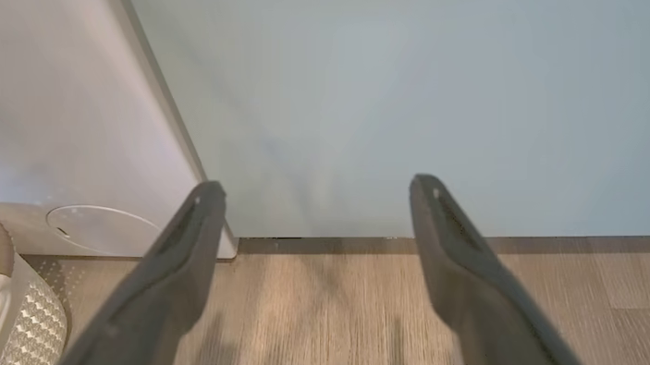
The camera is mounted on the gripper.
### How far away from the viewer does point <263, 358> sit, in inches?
17.8 inches

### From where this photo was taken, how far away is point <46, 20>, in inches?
8.7 inches

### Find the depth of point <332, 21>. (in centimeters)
22.0 centimeters

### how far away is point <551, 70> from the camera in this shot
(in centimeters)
24.8 centimeters

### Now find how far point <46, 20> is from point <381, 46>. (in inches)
6.9 inches

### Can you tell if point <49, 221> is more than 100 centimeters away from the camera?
no

